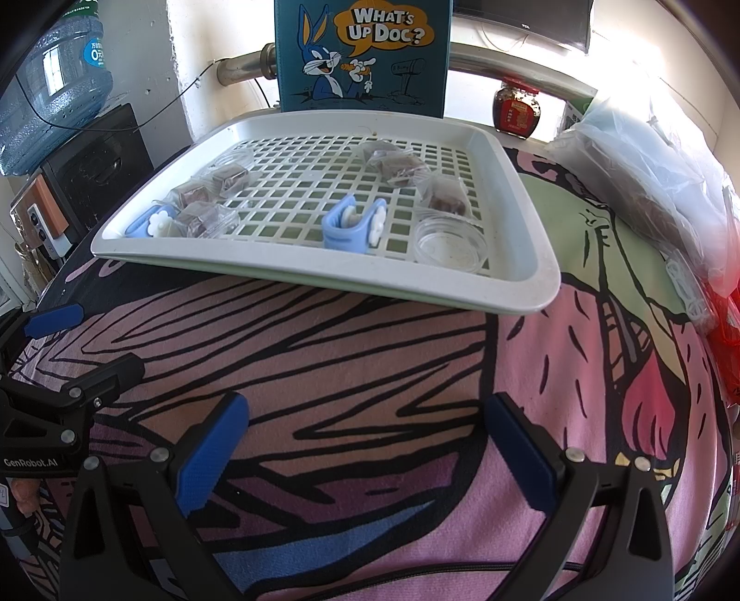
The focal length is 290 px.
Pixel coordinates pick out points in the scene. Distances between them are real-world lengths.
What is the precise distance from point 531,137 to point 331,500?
556 millimetres

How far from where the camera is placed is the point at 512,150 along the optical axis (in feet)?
0.913

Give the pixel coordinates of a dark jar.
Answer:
(516, 109)

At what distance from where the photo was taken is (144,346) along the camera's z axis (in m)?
0.129

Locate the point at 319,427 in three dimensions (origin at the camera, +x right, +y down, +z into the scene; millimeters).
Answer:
(-19, 47, 108)

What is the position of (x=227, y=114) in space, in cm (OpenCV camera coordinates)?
(-29.0, -41.2, 43.4)

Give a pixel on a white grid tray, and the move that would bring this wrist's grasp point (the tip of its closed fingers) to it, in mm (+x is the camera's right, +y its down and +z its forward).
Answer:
(324, 278), offset (-17, -50, -21)

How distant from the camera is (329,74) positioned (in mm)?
312

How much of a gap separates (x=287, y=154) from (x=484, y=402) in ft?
0.893

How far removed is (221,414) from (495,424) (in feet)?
0.335

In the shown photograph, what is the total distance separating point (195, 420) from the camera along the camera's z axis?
10.7 cm

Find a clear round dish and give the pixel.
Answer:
[451, 243]

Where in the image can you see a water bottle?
(56, 79)

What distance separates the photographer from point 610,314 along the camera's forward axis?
5.50 inches

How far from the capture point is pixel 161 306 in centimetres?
14.6

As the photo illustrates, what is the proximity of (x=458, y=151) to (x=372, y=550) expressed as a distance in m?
0.321

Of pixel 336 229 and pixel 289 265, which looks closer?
pixel 289 265

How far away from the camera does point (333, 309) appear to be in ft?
0.471

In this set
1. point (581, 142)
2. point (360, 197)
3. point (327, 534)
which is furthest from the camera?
point (581, 142)

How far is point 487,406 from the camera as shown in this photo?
0.348ft

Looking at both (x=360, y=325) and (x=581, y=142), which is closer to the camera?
(x=360, y=325)
